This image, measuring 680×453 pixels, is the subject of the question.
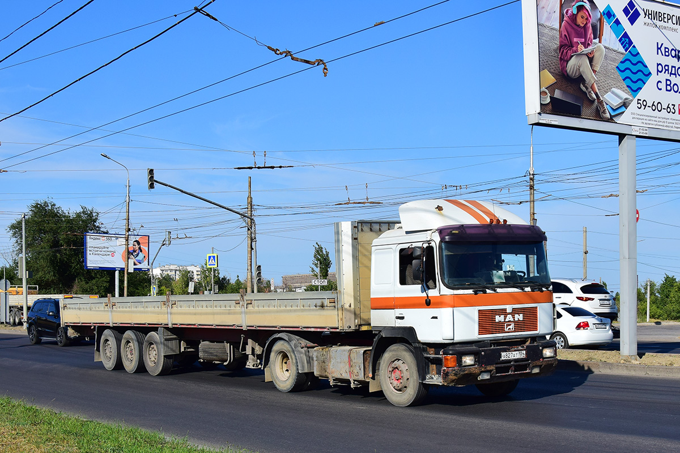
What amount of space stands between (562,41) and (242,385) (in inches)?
420

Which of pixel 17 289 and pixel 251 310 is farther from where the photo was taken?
pixel 17 289

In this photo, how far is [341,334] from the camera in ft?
39.9

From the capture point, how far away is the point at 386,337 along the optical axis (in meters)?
10.9

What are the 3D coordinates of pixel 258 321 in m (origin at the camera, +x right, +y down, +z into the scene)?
(-1.59, 1.84, 13.53)

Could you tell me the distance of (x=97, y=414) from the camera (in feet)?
35.4

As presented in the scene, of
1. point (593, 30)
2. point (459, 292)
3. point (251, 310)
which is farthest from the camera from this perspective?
point (593, 30)

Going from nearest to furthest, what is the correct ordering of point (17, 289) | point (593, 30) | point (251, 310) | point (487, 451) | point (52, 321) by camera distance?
point (487, 451) < point (251, 310) < point (593, 30) < point (52, 321) < point (17, 289)

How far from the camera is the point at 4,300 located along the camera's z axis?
4091 centimetres

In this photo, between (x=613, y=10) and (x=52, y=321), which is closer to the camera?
(x=613, y=10)

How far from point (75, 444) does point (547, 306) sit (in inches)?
272

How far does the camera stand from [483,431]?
8.62 metres

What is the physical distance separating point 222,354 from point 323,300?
4.40 metres

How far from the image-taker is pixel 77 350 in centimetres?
2623

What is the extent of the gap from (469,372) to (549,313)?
6.19 feet

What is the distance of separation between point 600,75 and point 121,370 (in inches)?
564

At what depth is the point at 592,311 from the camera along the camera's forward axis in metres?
21.1

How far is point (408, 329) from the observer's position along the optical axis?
1048 cm

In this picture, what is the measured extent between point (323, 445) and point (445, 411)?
2766mm

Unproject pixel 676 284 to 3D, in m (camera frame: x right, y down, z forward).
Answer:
(29.81, 5.14, 61.78)

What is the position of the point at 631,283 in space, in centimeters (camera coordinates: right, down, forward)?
(686, 135, 1644)

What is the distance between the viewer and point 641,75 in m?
17.0

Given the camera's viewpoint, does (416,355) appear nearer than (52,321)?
Yes
